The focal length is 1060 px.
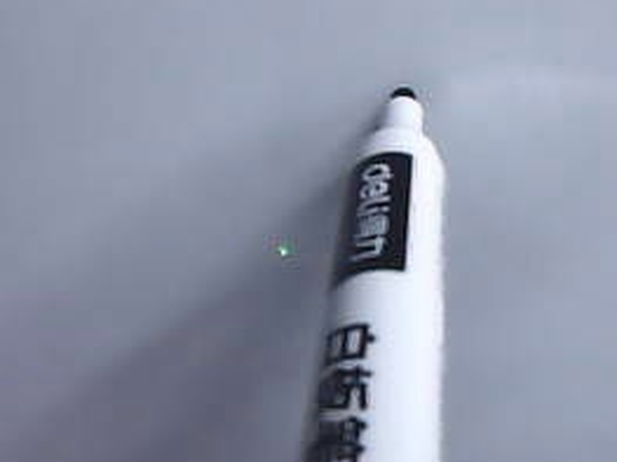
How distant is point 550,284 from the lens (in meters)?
0.173

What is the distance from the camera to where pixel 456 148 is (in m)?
0.171

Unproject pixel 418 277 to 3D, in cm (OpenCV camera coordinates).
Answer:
(1.3, 0.6, 12.5)

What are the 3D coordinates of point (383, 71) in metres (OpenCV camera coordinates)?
(0.012, -0.026, 0.172)

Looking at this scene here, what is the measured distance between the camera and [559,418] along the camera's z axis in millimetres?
176

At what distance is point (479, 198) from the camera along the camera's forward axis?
0.564 ft

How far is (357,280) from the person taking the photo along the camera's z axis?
0.125 meters

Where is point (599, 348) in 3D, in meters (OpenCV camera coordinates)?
(0.047, 0.019, 0.172)

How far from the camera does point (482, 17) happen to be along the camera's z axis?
0.535ft

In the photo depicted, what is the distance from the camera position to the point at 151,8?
18.2 centimetres

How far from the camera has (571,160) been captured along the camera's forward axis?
16.6cm

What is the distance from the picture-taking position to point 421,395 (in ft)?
0.365

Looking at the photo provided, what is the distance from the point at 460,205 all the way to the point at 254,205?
0.038 metres
